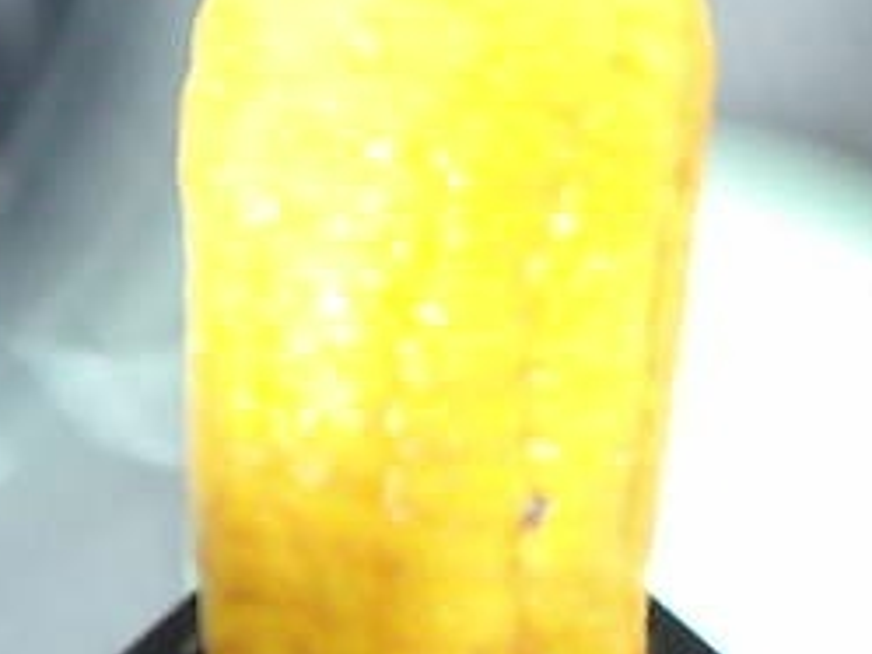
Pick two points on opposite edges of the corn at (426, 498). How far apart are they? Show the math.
Real size ≈ 2.9 cm
Endpoints: (194, 498), (653, 498)
Size in the image = 653 − 194 = 459 px
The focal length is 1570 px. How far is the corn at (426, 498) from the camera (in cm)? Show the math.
Depth = focal length × real size ÷ size in the image = 1570 × 2.9 ÷ 459 = 9.9 cm
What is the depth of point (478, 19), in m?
0.096
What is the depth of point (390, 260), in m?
0.093
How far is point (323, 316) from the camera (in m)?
0.094
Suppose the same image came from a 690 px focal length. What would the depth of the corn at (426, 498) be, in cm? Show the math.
Depth = focal length × real size ÷ size in the image = 690 × 2.9 ÷ 459 = 4.4 cm
